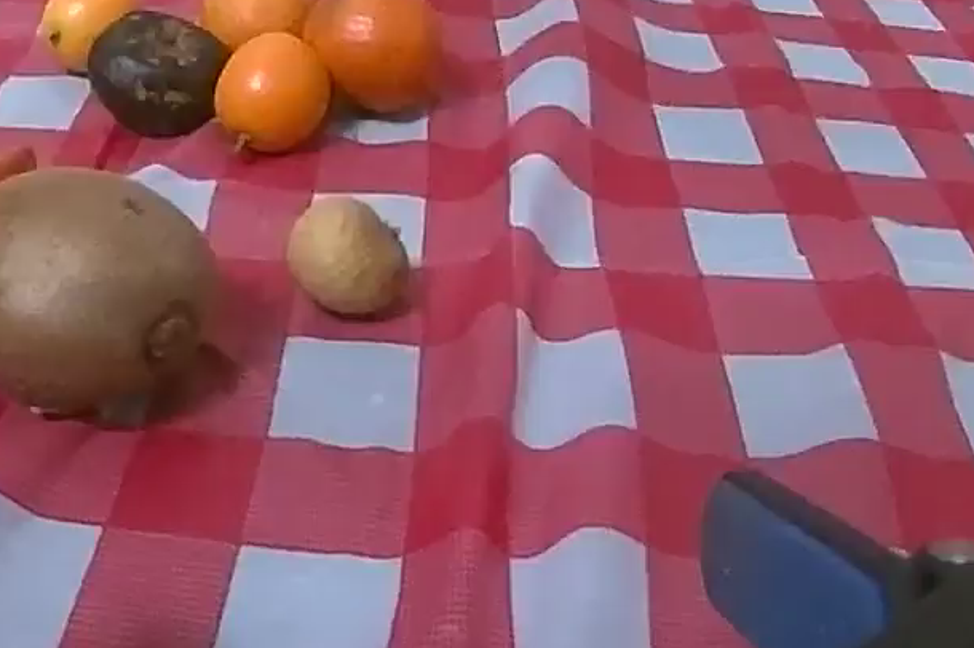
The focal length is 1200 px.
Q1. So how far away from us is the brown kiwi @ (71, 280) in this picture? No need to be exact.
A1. Depth: 9 in.

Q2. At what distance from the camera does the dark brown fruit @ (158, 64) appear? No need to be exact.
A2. About 13 in.

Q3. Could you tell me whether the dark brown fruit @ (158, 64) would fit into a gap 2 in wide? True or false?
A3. true

